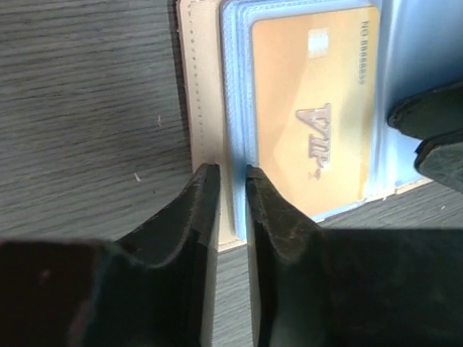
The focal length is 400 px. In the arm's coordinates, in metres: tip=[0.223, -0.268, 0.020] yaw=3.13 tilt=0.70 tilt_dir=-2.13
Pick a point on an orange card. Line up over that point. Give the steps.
Orange card: at (315, 110)
Where the gripper would land: (227, 172)
Offset right in the picture ≈ 0.037 m
Offset up in the picture ≈ 0.021 m
Picture right, in the arm's axes = (cos(yaw), sin(yaw)) = (cos(3.13), sin(3.13)) = (-1.000, 0.012)
Picture up, in the arm's axes = (-sin(yaw), cos(yaw)) = (-0.012, -1.000)
Move = offset right × picture right + offset up × picture up = 0.037 × (-1.000, 0.012) + 0.021 × (-0.012, -1.000) = (-0.037, -0.021) m
Goal = tip + move = (0.223, -0.268) + (-0.037, -0.021) = (0.186, -0.289) m
Length of the move = √((-0.037)² + (-0.021)²) = 0.043 m
Lined up already (within 0.02 m)? 0.043 ≥ 0.02, so no
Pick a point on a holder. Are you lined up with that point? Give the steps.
Holder: at (190, 85)
Where the gripper would land: (227, 172)
Offset right in the picture ≈ -0.013 m
Offset up in the picture ≈ 0.034 m
Picture right, in the arm's axes = (cos(yaw), sin(yaw)) = (cos(3.13), sin(3.13)) = (-1.000, 0.012)
Picture up, in the arm's axes = (-sin(yaw), cos(yaw)) = (-0.012, -1.000)
Move = offset right × picture right + offset up × picture up = -0.013 × (-1.000, 0.012) + 0.034 × (-0.012, -1.000) = (0.013, -0.034) m
Goal = tip + move = (0.223, -0.268) + (0.013, -0.034) = (0.236, -0.302) m
Length of the move = √(0.013² + (-0.034)²) = 0.036 m
Lined up (within 0.02 m)? 0.036 ≥ 0.02, so no
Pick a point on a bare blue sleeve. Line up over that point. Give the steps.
Bare blue sleeve: at (441, 24)
Where the gripper would land: (227, 172)
Offset right in the picture ≈ 0.099 m
Offset up in the picture ≈ 0.054 m
Picture right, in the arm's axes = (cos(yaw), sin(yaw)) = (cos(3.13), sin(3.13)) = (-1.000, 0.012)
Picture up, in the arm's axes = (-sin(yaw), cos(yaw)) = (-0.012, -1.000)
Move = offset right × picture right + offset up × picture up = 0.099 × (-1.000, 0.012) + 0.054 × (-0.012, -1.000) = (-0.100, -0.053) m
Goal = tip + move = (0.223, -0.268) + (-0.100, -0.053) = (0.123, -0.321) m
Length of the move = √((-0.100)² + (-0.053)²) = 0.113 m
Lined up already (within 0.02 m)? 0.113 ≥ 0.02, so no
